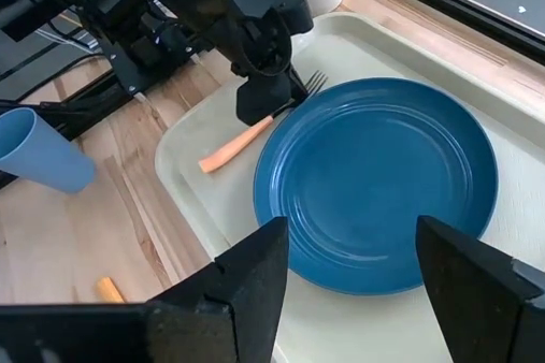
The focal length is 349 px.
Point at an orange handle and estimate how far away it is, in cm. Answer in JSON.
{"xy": [231, 147], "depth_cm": 44.4}
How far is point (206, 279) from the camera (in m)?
0.064
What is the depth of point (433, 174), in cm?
36.3
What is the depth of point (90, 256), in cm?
42.7
